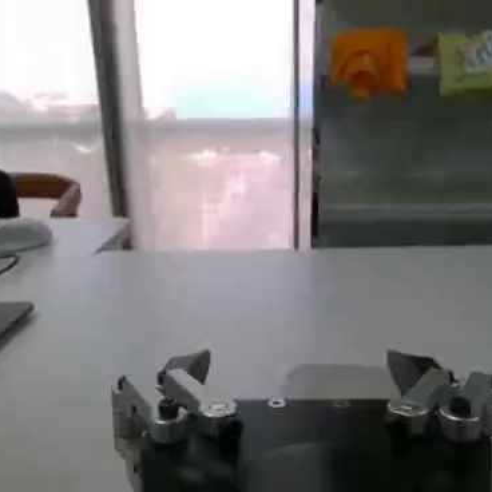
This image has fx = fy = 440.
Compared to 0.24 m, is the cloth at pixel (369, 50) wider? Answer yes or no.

No.

